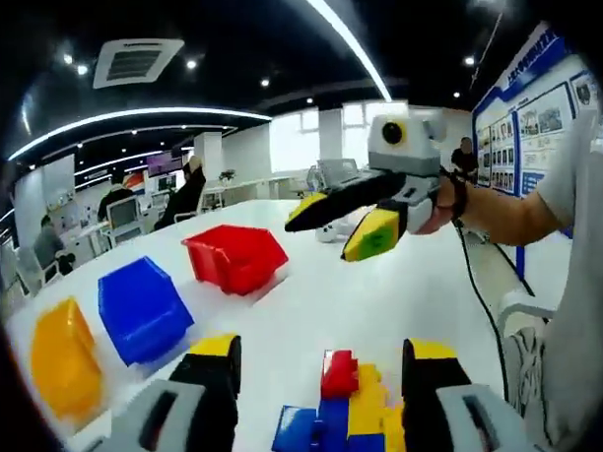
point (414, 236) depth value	50 centimeters
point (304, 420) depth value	8 centimeters
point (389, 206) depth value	15 centimeters
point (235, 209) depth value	108 centimeters
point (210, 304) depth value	29 centimeters
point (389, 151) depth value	20 centimeters
